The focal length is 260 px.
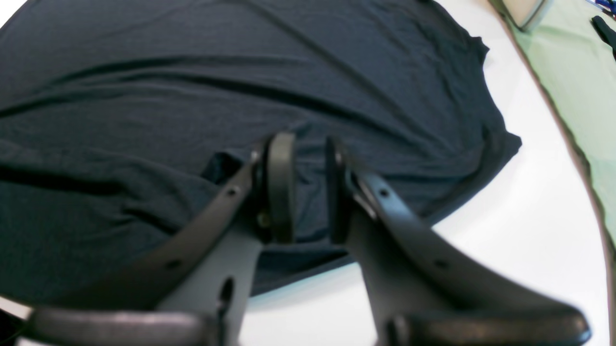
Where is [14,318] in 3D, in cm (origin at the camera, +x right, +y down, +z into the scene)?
(-20.6, 10.2, 18.0)

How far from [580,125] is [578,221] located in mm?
138

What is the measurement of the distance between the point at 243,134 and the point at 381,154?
0.144 m

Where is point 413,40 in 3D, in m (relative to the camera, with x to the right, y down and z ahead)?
(0.152, -0.193, 0.382)

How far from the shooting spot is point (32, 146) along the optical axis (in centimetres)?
24.4

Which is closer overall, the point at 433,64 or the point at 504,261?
the point at 504,261

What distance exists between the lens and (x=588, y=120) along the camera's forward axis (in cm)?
32.2

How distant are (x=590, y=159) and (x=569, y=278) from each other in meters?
0.152

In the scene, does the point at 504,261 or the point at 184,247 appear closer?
the point at 184,247

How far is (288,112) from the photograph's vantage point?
29.4 centimetres

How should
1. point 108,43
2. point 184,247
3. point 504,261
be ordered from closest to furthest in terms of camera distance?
point 184,247 < point 504,261 < point 108,43

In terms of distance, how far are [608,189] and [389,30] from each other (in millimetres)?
322

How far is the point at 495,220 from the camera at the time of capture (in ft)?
0.817

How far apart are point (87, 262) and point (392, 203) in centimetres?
23.5

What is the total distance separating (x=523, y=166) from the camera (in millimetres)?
285

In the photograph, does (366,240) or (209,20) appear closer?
(366,240)

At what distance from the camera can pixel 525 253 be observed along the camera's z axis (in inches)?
9.25

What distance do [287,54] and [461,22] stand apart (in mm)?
294

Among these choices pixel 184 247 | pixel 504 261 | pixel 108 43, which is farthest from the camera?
pixel 108 43

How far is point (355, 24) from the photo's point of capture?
0.387 meters

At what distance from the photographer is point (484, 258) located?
229mm

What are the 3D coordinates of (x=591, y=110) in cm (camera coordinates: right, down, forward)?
(36.2, -8.1, 33.1)

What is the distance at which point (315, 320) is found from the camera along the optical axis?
0.193 metres
